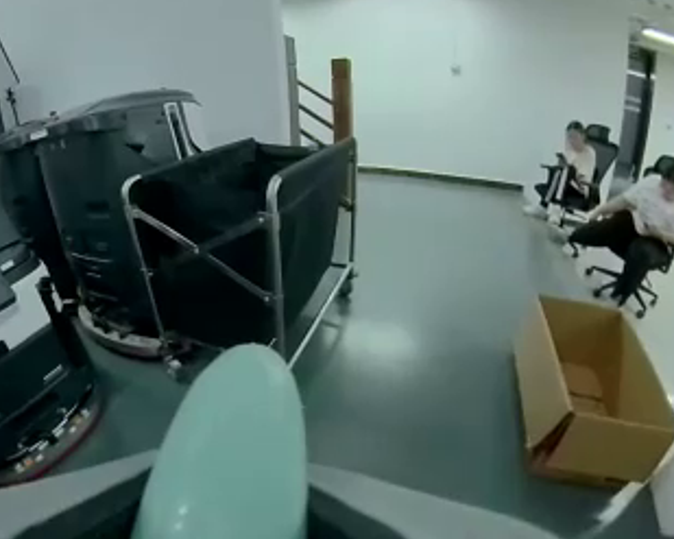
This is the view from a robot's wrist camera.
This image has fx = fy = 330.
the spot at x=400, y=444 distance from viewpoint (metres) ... 1.0
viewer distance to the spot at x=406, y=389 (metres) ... 1.3
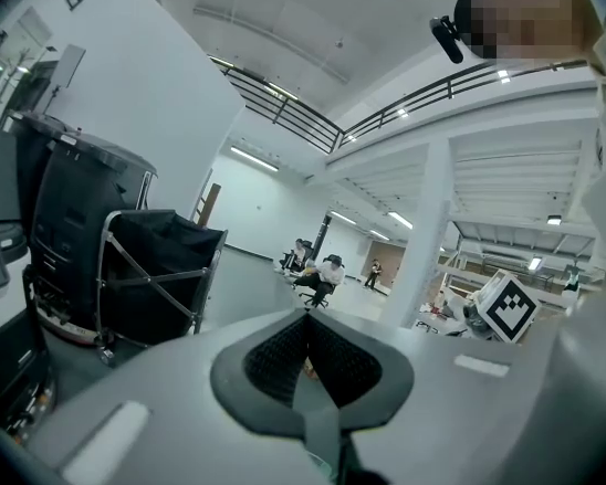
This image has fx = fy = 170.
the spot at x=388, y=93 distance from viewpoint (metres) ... 2.9
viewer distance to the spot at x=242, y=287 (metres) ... 2.3
